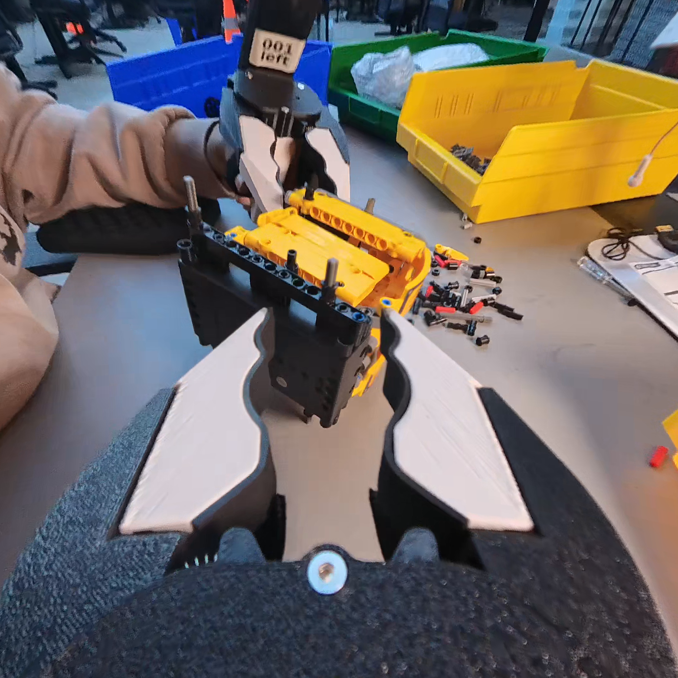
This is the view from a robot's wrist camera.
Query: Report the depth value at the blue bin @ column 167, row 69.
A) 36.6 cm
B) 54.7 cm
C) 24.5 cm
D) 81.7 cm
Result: B
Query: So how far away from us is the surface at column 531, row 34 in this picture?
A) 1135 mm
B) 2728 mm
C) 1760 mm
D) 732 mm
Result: B
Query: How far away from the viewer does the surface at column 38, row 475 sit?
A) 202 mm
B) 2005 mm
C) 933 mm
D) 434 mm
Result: A
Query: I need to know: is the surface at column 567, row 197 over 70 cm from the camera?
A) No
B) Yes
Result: A
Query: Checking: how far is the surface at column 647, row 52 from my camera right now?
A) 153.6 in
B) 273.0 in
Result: A
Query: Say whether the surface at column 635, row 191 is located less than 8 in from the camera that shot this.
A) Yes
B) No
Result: B
